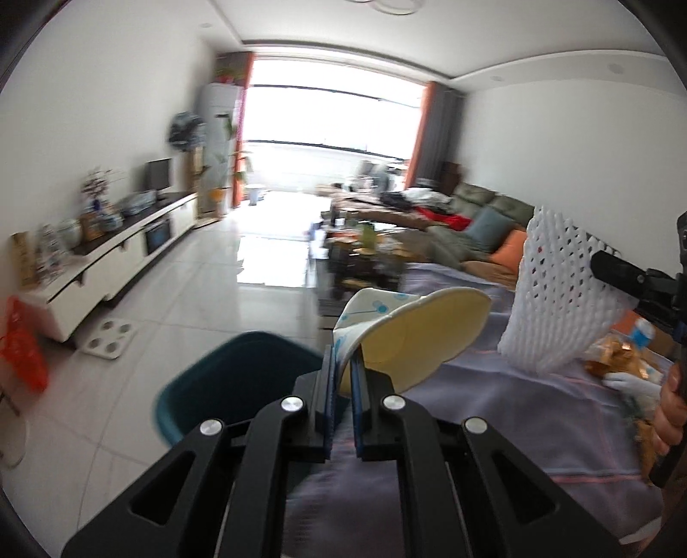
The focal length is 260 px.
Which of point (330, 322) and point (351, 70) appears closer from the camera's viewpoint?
point (330, 322)

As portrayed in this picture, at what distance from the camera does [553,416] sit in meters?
0.18

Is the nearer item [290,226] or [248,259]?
[248,259]

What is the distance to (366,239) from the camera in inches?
47.21

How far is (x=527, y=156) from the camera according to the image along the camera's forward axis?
1.93 meters

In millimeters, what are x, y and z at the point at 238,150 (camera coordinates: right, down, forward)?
(-1320, -1676, 2780)

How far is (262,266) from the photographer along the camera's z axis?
1936mm

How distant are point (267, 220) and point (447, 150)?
257.9 centimetres

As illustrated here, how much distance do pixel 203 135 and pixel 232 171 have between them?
711 mm

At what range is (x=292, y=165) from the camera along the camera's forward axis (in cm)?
416.9

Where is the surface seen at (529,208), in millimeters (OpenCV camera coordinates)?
(1545, -648, 1769)

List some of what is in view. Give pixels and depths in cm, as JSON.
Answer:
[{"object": "paper cup", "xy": [412, 339], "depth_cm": 14.3}]

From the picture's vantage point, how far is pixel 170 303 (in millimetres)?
1313

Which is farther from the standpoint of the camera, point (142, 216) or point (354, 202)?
point (354, 202)

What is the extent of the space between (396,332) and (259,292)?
62.59 inches

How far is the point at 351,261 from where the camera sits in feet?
3.58

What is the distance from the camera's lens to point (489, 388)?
0.20m

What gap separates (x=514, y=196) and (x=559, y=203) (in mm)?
593
